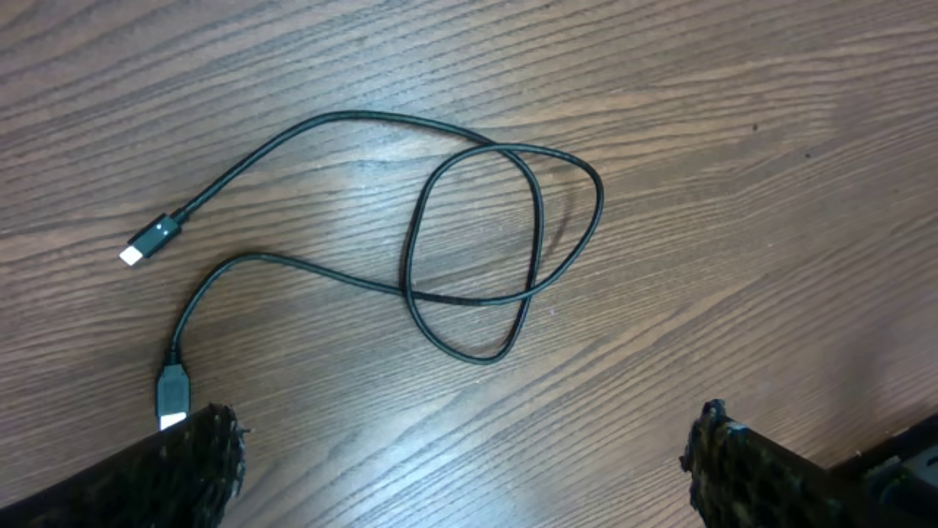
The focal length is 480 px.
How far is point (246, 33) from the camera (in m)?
0.251
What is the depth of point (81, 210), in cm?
23.9
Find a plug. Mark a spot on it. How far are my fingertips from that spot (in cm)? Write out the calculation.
Where the fingertips would meet: at (466, 433), depth ~ 9.5 cm
Plug: at (161, 229), depth ~ 24.4 cm
Ahead = object depth - fingertip depth = 24.4 - 9.5 = 14.9 cm
Right of the fingertips ~ -15.9 cm
Down from the fingertips ~ -5.2 cm
Total distance = sqrt(ahead**2 + right**2 + down**2) = sqrt(14.9**2 + (-15.9)**2 + (-5.2)**2) = 22.4 cm
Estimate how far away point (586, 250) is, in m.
0.329
